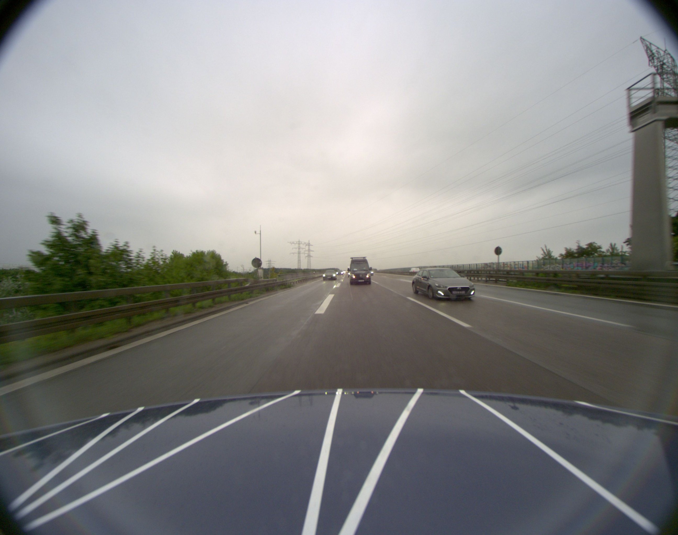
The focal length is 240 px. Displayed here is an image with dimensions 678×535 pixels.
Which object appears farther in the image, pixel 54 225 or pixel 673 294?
pixel 54 225

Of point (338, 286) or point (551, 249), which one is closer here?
point (338, 286)

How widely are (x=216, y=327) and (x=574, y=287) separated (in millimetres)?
15600

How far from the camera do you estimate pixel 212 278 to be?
16363 mm

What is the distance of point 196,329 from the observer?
23.0 feet

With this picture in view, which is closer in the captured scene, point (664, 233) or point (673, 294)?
point (673, 294)

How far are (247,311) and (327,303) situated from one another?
3480mm

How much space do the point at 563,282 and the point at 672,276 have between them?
4.04 m

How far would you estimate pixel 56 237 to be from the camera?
362 inches

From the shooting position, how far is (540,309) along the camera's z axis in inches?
334

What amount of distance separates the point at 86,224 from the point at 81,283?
98.8 inches

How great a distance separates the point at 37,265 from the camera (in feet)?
30.2

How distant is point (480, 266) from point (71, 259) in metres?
65.5

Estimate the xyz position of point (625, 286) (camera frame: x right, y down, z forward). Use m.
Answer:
(11.24, 0.65, 9.39)

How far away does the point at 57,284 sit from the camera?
8889 mm

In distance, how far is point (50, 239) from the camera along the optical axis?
904 cm

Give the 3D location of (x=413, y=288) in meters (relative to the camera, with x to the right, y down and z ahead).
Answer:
(4.16, 1.05, 13.50)

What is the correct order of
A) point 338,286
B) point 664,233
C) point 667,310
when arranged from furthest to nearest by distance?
point 338,286 > point 664,233 > point 667,310

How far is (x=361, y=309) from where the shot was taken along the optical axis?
9.44 metres

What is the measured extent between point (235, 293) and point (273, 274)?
15309mm

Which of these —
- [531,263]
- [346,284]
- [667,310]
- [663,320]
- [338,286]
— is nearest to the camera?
[663,320]

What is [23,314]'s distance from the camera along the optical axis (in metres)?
4.29

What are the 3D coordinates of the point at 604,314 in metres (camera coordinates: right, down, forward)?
(8.28, 1.38, 7.46)
